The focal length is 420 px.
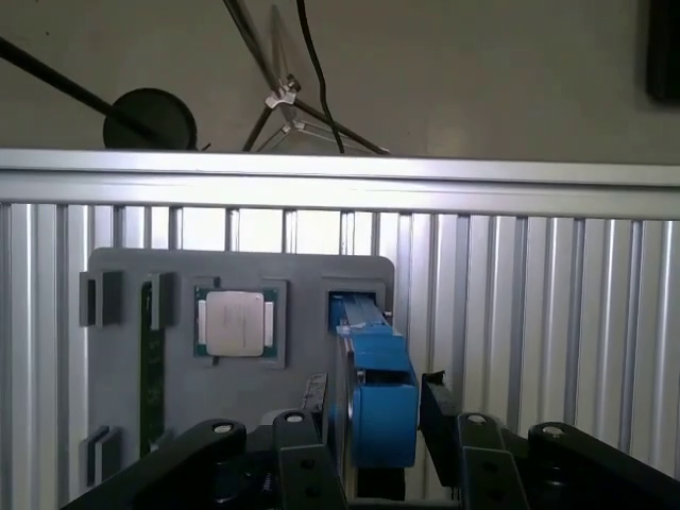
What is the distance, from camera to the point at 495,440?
10.0cm

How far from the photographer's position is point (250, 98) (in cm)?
109.3

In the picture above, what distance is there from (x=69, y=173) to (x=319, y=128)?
31.78 inches

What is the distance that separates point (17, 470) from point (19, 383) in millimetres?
60

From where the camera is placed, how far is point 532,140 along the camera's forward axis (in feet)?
3.624

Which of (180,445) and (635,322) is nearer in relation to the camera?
(180,445)

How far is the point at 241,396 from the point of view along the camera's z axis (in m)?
0.281

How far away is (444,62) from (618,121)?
0.490 m

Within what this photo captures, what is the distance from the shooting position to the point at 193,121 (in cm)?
106.6

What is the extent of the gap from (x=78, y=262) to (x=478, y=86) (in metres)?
1.086

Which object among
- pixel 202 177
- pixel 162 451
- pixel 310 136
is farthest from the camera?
pixel 310 136

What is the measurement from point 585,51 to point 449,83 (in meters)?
0.376

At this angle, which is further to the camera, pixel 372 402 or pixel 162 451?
pixel 372 402

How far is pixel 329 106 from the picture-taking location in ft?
3.595

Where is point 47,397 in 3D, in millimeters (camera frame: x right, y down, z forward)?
(-201, 94, 287)

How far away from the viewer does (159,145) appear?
3.391ft

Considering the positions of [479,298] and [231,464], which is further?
[479,298]

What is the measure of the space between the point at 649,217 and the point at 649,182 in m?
0.025

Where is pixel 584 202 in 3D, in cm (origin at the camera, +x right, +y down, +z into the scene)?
(17.3, -4.1, 29.5)

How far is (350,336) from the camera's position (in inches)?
6.56

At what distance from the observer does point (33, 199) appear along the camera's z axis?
28.6cm

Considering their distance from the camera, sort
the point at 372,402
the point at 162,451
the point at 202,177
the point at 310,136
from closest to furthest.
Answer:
the point at 162,451 < the point at 372,402 < the point at 202,177 < the point at 310,136

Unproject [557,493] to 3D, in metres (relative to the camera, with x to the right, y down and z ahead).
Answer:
(0.053, 0.057, 0.102)
